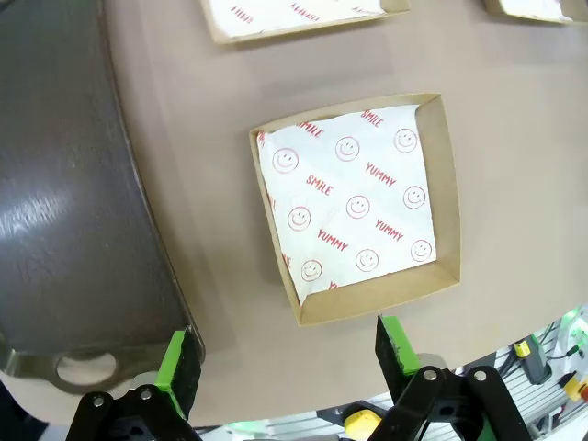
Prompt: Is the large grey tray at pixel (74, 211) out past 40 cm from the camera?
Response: nope

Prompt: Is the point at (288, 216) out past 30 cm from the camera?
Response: nope

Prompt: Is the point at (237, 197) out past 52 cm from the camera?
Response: nope

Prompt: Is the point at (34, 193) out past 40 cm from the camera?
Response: nope

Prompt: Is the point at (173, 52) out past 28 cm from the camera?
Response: nope

